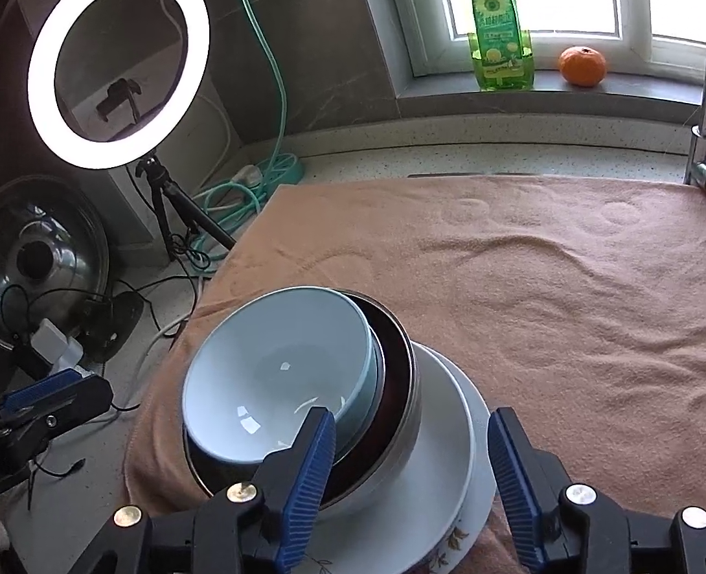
what depth is point (77, 255) at
A: 15 centimetres
B: 31 centimetres
C: 8 centimetres
D: 61 centimetres
D
what is distance of point (670, 236) to the camera
A: 30 centimetres
B: 48 centimetres
A
Point (436, 170) from point (188, 10), distance?
A: 42 centimetres
B: 19 centimetres
A
Depth of point (653, 167) from the viewer?
A: 139 centimetres
B: 43 centimetres
C: 94 centimetres
D: 63 centimetres
B
Estimate how far point (77, 255) lies from point (263, 374) in the physical scene.
A: 271 centimetres
B: 61 centimetres
C: 129 centimetres
B
depth of point (581, 418)
A: 23 centimetres
B: 5 centimetres
C: 49 centimetres
D: 11 centimetres
A
Depth estimate for point (263, 374), please.
A: 22 centimetres
B: 32 centimetres
A
Point (436, 170) — depth?
A: 57 centimetres
B: 218 centimetres
C: 111 centimetres
A
